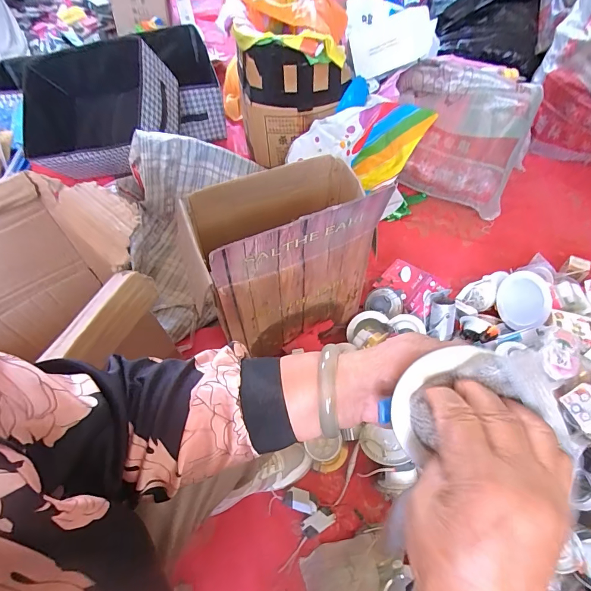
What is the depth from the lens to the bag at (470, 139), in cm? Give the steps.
Opposite edges: (396, 86), (530, 140)
Real size parallel to the image plane ≈ 42.8 cm
Apparent size = √((530 - 396)² + (140 - 86)²) = 144 px
Focal length ≈ 380 px
Distance from the camera = focal length × real size / apparent size = 380 × 42.8 / 144 = 112.9 cm
